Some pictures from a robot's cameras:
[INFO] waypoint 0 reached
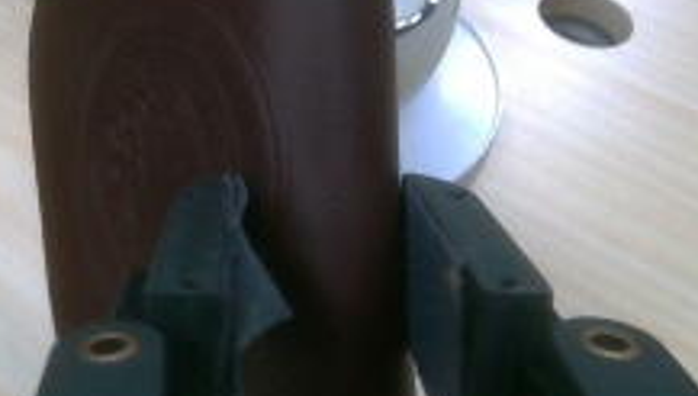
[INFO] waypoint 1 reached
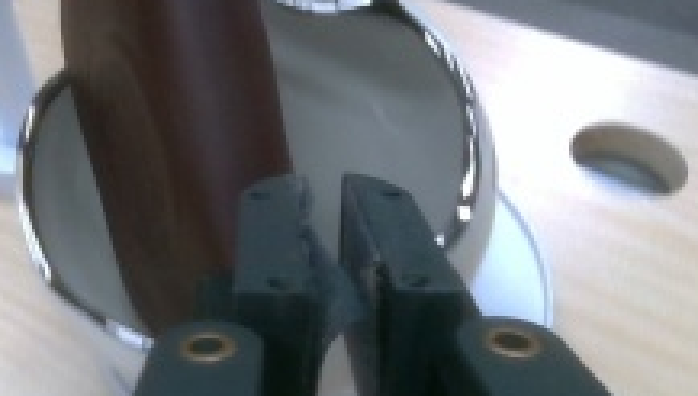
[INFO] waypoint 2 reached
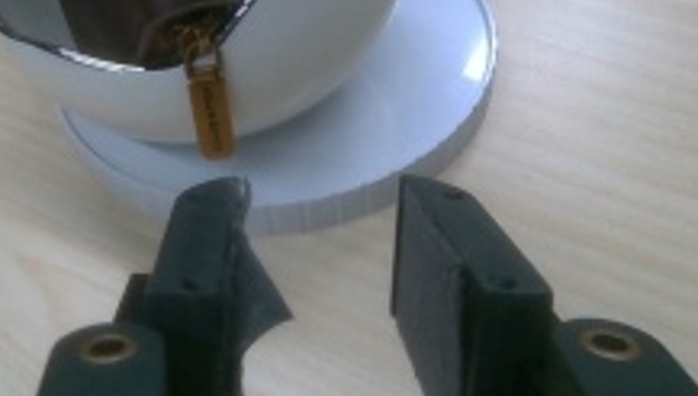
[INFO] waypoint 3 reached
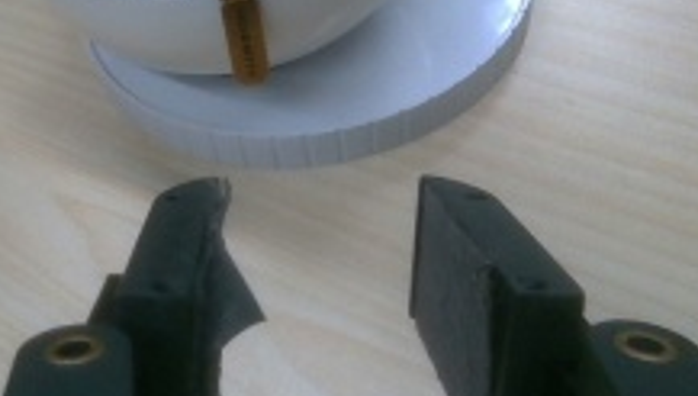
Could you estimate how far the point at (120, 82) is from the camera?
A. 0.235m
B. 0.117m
A.
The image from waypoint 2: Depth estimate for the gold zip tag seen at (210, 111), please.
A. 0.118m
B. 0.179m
B.
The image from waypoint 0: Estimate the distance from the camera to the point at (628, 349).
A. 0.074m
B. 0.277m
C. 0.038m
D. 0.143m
A.
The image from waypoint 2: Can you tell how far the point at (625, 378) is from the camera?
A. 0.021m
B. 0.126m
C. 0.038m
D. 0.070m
D.
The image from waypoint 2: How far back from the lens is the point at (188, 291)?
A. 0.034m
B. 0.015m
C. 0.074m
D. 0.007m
C.
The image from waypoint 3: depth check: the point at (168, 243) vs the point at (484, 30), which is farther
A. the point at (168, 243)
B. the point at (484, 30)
B.
